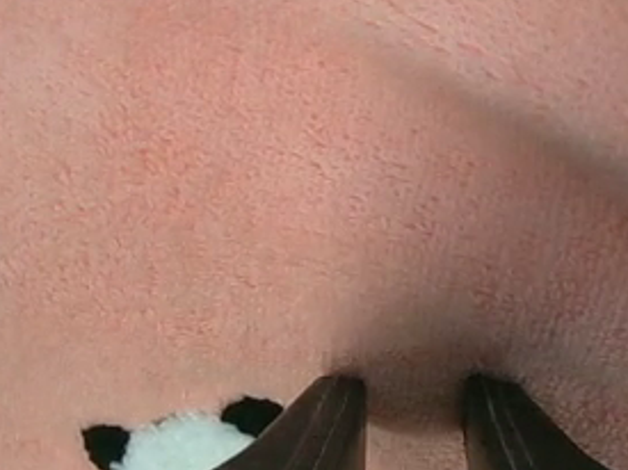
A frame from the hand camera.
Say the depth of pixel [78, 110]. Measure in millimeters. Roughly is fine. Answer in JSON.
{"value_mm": 159}

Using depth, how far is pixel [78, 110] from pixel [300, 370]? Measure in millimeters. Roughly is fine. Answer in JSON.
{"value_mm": 59}

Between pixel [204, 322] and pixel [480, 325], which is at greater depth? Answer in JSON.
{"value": "pixel [204, 322]"}

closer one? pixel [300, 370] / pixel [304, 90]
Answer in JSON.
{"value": "pixel [304, 90]"}

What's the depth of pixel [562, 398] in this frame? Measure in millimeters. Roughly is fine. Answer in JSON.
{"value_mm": 145}

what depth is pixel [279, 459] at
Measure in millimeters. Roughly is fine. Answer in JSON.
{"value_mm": 102}

